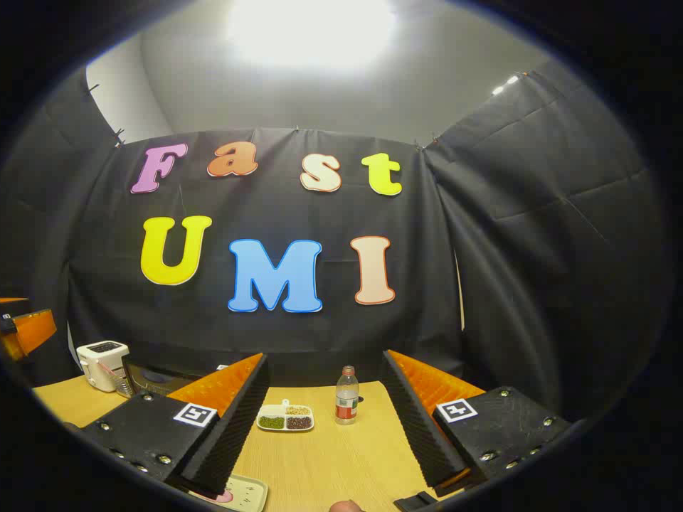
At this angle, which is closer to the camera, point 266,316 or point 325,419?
point 325,419

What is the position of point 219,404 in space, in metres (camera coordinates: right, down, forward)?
(-0.054, 0.077, 0.072)

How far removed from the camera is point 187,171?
0.78m

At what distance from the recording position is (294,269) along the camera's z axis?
780mm

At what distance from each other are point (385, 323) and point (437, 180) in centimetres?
79.1

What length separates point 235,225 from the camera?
0.77 meters

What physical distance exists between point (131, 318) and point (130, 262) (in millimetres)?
257

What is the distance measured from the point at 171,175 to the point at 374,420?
1292 millimetres

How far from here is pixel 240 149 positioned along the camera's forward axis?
87.9cm

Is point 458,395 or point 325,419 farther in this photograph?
point 325,419

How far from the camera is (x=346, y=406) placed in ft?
1.48

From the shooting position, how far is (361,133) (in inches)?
42.73

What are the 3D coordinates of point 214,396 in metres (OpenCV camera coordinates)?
(-0.059, 0.077, 0.077)

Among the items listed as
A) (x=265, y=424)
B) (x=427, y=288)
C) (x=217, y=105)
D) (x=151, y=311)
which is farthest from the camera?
(x=217, y=105)

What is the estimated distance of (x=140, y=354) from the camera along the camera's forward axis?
1.800 ft

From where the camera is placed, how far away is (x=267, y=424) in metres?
0.40

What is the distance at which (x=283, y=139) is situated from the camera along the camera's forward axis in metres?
0.95

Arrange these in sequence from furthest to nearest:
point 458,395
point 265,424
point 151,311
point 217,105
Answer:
point 217,105 > point 151,311 > point 265,424 > point 458,395

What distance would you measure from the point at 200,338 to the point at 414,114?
276.3cm

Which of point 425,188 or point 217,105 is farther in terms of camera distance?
point 217,105

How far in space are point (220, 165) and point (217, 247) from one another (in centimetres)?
44.3

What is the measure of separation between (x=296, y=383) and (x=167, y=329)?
52.6cm

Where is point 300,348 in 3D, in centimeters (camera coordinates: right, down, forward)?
(-13.6, 36.4, 72.2)
